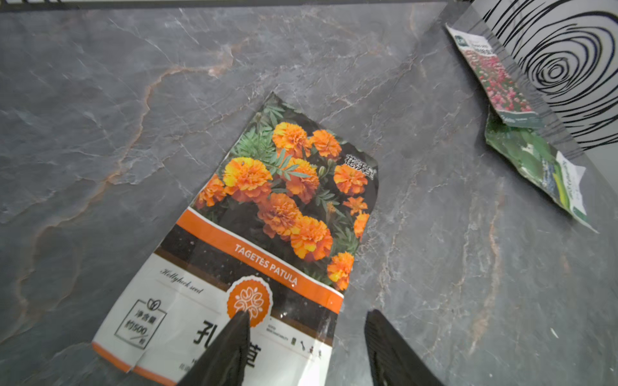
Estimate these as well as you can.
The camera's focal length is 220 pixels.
- Compute the depth of the spot at column 310, row 330 in camera coordinates. [centimeters]
= 12.5
- The orange-flower packet at column 284, row 200 — depth (centimeters)?
= 14.8
- Estimate the camera's range to the green packet at column 535, row 163. [centimeters]
= 27.9
- What is the direct line distance between the orange-flower packet at column 284, row 200 and the spot at column 547, row 159 (centimeters)?
= 38.0
- Tell me the distance from the camera to the spot at column 111, row 317. [centimeters]
= 10.0
- So how far away from us is the spot at column 547, row 159 in this picture (centimeters)?
= 29.6
